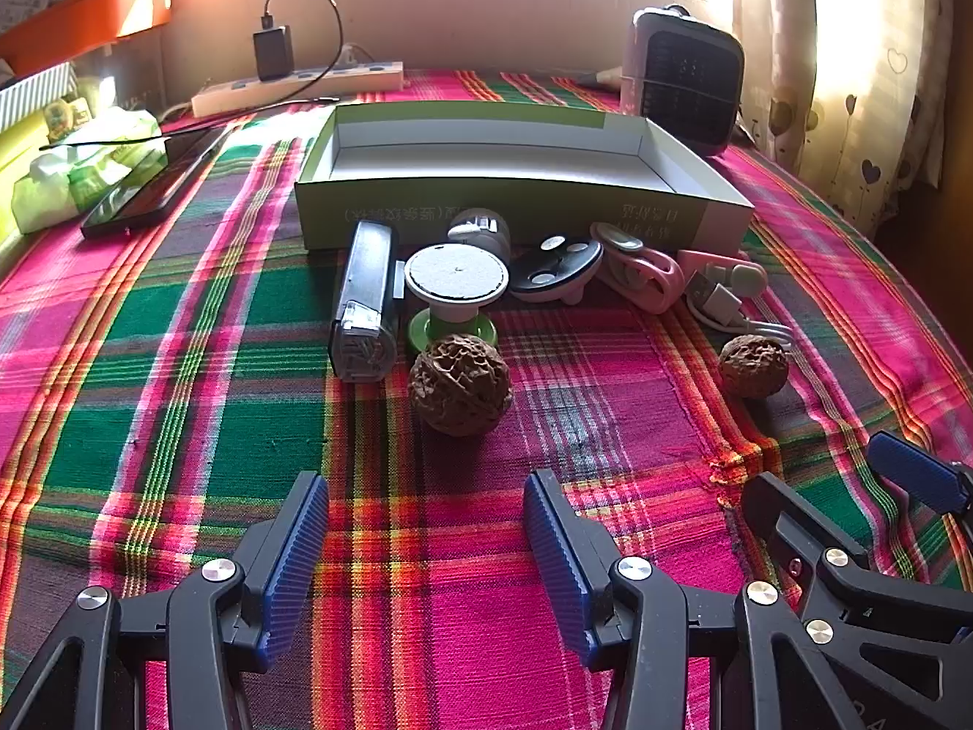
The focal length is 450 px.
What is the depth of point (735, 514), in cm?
11.5
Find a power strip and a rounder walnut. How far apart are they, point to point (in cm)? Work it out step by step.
Power strip: at (237, 95), depth ≈ 42.4 cm
Rounder walnut: at (461, 386), depth ≈ 12.3 cm
Difference in the image plane ≈ 39.4 cm
Depth difference = 42.4 - 12.3 = 30.1 cm
Straight-line distance = √(difference in the image plane² + depth difference²) = √(39.4² + 30.1²) = 49.6 cm
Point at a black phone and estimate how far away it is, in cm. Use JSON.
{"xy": [152, 187], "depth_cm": 27.8}
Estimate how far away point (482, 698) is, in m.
0.087
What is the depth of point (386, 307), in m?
0.146
